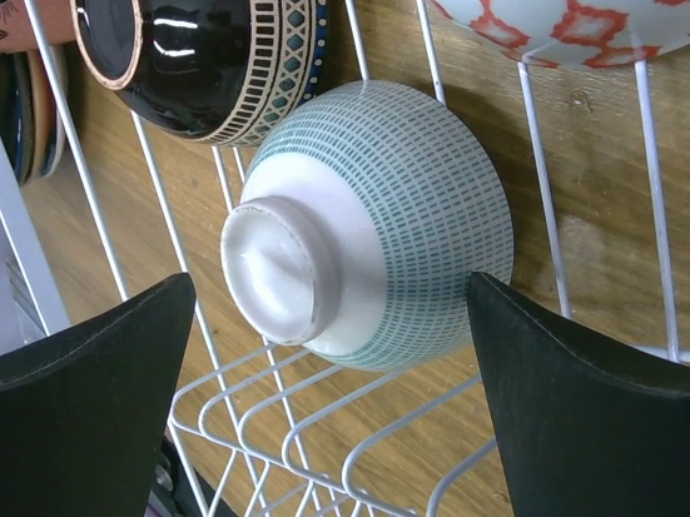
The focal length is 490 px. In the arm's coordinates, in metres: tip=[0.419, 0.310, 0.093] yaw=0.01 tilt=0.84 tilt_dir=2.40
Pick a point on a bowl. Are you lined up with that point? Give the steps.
Bowl: at (199, 10)
Where the gripper would land if lowered vertically: (328, 284)
Offset right in the picture ~ -0.055 m
Offset up in the picture ~ 0.081 m
Picture right, in the arm's axes = (cos(yaw), sin(yaw)) = (cos(0.01), sin(0.01)) = (1.000, 0.010)
Picture up, in the arm's axes = (-sin(yaw), cos(yaw)) = (-0.010, 1.000)
Move = offset right * picture right + offset up * picture up = -0.055 * (1.000, 0.010) + 0.081 * (-0.010, 1.000) = (-0.056, 0.080) m
Goal = tip + move = (0.419, 0.310) + (-0.056, 0.080) = (0.363, 0.390) m
Length of the move = sqrt((-0.056)**2 + 0.080**2) = 0.098 m
Lined up (within 0.02 m)? 0.098 >= 0.02, so no
